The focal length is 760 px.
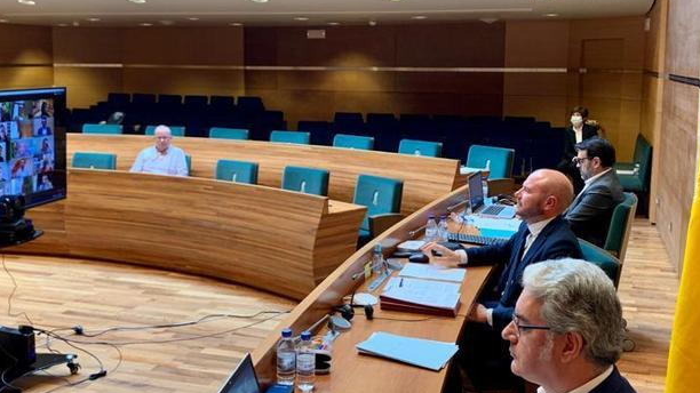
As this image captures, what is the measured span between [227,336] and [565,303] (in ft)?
12.0

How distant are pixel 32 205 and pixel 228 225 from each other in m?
2.25

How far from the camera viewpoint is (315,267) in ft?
18.3

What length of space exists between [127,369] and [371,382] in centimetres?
245

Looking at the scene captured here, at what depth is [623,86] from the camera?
12459 millimetres

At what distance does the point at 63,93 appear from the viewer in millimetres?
4290

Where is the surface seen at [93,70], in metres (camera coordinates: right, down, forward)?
(-5.50, -2.71, 16.07)

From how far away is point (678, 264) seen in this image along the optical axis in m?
6.20

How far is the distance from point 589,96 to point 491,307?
10173 millimetres

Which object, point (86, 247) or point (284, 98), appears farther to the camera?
point (284, 98)

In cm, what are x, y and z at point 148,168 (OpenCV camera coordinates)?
(-202, -28, 755)

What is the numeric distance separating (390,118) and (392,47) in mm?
2600

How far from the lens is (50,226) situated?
277 inches

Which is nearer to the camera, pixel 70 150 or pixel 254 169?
pixel 254 169

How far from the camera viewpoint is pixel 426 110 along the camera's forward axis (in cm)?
1431

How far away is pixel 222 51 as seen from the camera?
15.4 meters

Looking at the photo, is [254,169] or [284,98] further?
[284,98]

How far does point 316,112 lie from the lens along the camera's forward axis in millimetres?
15044

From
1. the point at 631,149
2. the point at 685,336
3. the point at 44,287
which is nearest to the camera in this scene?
the point at 685,336

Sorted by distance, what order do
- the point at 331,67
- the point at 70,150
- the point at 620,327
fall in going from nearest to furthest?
the point at 620,327 < the point at 70,150 < the point at 331,67

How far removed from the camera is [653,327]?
17.3 ft

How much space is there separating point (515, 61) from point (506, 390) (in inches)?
415

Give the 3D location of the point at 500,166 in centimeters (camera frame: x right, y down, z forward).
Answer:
(150, -30, 757)
